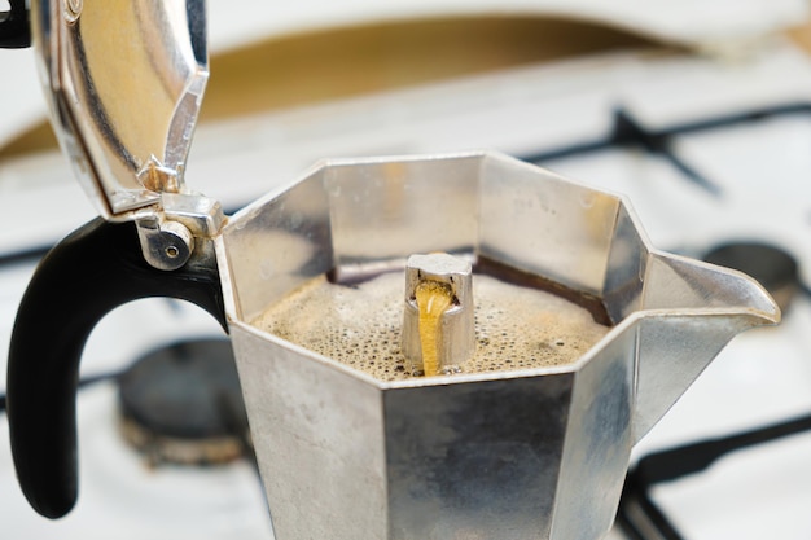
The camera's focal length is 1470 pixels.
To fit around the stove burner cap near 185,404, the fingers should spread 0.045 m.
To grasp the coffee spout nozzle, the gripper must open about 0.016 m.
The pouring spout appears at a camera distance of 0.330 m.
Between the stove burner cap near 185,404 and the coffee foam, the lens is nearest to the coffee foam.
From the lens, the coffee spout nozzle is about 0.336 m away.
